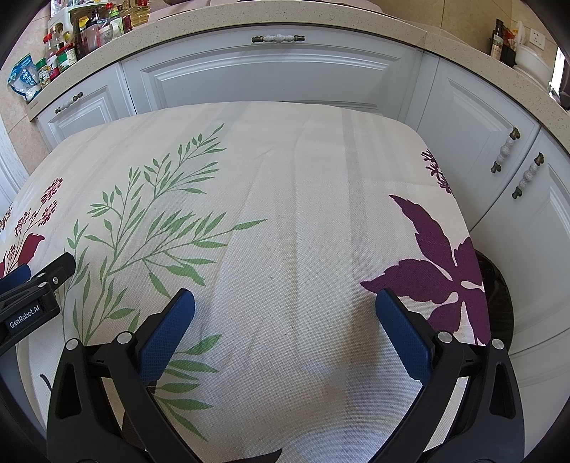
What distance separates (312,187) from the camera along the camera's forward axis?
0.519ft

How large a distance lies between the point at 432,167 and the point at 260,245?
0.616 ft

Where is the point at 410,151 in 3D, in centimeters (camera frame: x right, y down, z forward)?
(13.4, -8.4, 19.9)

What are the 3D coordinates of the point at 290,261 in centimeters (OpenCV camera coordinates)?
(0.2, 1.8, 12.3)

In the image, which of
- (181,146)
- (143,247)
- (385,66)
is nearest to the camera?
(143,247)

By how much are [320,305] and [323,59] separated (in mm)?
546

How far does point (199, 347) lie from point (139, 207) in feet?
0.400

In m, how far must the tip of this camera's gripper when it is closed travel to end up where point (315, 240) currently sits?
0.034

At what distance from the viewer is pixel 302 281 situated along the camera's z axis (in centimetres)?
11.7

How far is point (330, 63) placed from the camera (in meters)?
0.420

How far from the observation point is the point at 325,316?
105mm

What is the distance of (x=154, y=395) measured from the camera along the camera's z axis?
0.074m

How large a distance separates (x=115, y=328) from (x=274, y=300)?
10.1 cm

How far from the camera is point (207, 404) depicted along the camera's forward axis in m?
0.076

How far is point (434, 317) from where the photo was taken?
10.0 centimetres

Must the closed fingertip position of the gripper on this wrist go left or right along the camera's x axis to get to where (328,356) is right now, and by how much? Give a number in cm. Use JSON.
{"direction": "right", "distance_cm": 2.0}

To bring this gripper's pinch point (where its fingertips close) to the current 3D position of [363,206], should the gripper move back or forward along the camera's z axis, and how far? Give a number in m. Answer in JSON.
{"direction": "forward", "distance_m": 0.019}

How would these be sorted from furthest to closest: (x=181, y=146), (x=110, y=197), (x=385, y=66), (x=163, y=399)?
(x=385, y=66) → (x=181, y=146) → (x=110, y=197) → (x=163, y=399)

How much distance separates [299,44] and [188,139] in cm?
39.3

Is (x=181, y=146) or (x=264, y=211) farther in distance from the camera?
(x=181, y=146)

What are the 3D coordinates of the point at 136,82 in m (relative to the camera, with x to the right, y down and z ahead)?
(-0.374, -0.366, 0.357)

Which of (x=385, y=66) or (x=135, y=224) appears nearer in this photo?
(x=135, y=224)

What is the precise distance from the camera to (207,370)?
0.087 metres

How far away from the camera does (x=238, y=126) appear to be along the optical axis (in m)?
0.217

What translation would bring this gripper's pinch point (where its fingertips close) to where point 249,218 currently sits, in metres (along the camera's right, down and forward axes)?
(-0.025, -0.044, 0.012)

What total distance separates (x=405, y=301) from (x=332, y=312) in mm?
44

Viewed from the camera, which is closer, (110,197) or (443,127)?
(110,197)
